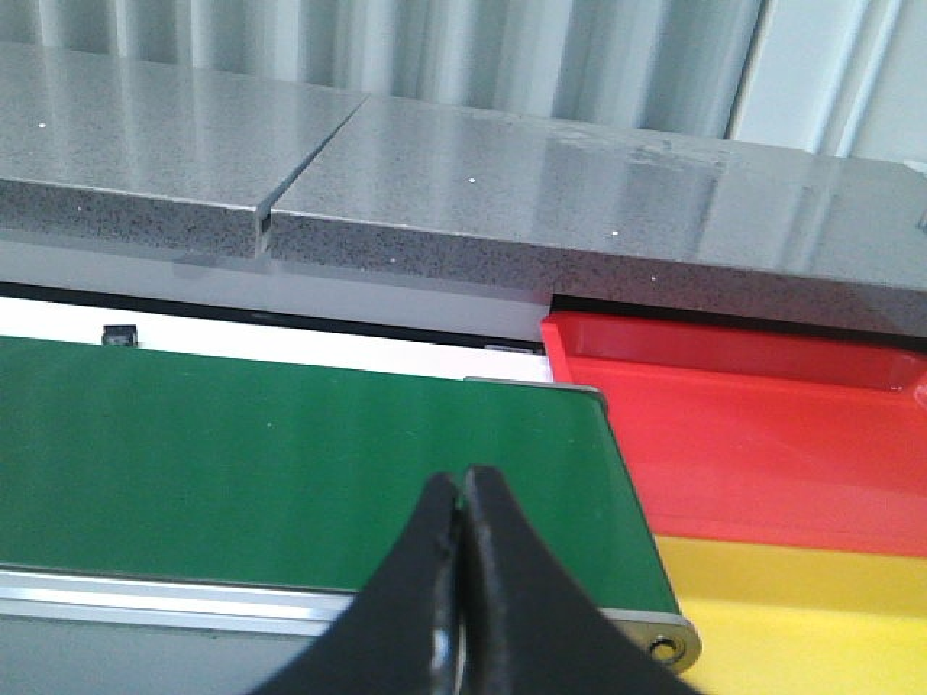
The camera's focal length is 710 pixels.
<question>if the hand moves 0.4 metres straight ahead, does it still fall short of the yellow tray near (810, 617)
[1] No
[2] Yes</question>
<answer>1</answer>
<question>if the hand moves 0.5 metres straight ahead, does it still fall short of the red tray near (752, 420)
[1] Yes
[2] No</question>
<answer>2</answer>
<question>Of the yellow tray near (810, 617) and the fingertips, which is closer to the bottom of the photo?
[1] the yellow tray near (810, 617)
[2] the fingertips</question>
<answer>1</answer>
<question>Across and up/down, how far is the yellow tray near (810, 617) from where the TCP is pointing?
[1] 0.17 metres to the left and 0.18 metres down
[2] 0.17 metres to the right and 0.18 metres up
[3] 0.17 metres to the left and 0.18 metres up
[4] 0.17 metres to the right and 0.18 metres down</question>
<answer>4</answer>
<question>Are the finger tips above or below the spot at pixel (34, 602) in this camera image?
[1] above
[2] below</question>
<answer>1</answer>
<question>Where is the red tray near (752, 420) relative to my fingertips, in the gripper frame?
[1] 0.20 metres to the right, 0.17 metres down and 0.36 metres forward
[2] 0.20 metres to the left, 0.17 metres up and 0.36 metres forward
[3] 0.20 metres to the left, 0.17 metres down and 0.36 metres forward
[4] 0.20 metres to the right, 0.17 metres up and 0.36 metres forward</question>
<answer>1</answer>
